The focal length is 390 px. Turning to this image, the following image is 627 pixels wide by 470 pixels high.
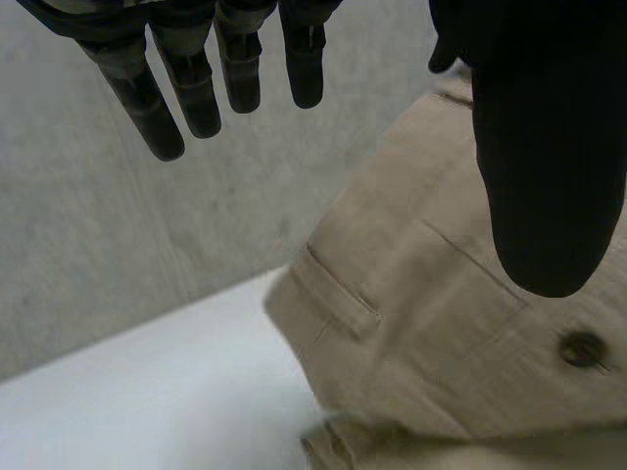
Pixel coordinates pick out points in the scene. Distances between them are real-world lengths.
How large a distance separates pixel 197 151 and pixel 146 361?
1.131 ft

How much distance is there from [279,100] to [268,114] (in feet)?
0.115

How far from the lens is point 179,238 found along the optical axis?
652 millimetres

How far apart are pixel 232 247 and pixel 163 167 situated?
17.9cm

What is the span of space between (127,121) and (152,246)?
0.658 feet

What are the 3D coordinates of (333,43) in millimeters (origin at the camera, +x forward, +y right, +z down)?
(757, 38, -386)

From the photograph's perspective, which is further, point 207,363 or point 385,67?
point 385,67

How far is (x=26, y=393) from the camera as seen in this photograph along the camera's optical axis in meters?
0.501

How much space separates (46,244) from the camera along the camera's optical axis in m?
0.562

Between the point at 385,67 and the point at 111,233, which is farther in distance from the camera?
the point at 385,67

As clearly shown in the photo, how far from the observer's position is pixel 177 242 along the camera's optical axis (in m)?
0.651

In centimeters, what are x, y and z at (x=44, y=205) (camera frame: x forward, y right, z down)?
(55.7, -39.4, -4.8)

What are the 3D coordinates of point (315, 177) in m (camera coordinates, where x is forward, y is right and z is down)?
(0.765, 0.003, -0.120)

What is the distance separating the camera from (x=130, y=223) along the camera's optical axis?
0.614 m

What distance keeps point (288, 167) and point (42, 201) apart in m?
0.399

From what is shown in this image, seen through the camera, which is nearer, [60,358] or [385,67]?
[60,358]

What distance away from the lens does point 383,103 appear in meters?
0.828

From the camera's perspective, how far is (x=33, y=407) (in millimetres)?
464

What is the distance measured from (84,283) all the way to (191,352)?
0.222 metres

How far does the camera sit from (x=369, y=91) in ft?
2.653

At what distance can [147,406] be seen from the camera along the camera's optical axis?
1.410 feet
